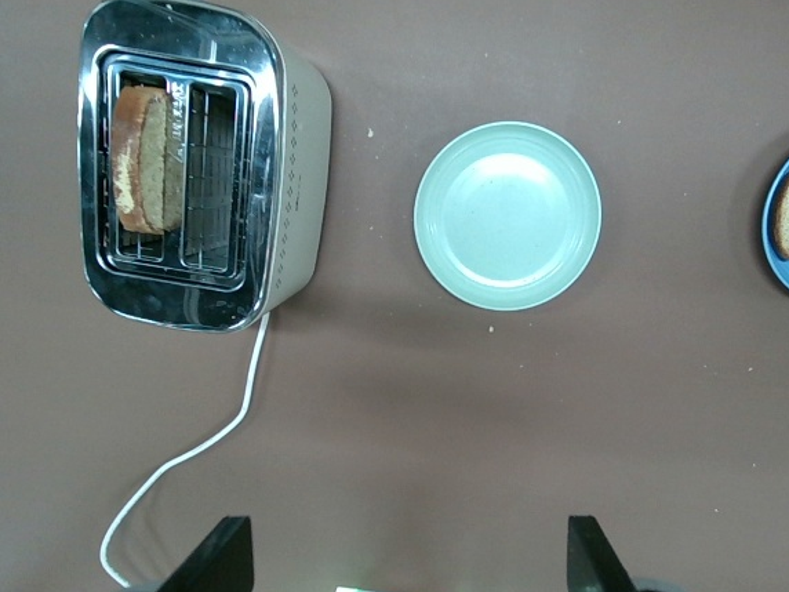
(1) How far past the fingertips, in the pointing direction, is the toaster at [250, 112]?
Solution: About 24.9 cm.
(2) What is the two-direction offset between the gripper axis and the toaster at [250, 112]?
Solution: The gripper should go 13.6 cm left and 19.9 cm up.
